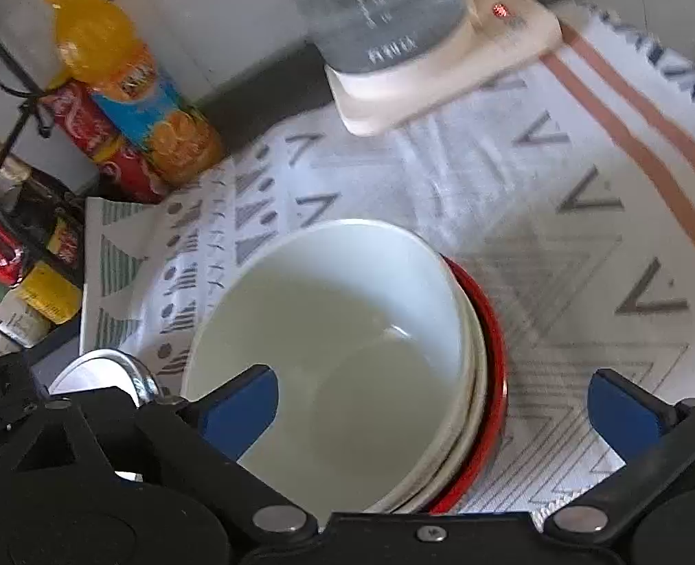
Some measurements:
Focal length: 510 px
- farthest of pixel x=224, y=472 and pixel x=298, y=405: pixel x=298, y=405
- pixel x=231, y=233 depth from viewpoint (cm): 47.2
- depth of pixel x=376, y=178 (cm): 41.6
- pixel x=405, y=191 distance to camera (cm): 39.1
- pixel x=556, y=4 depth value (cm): 44.2
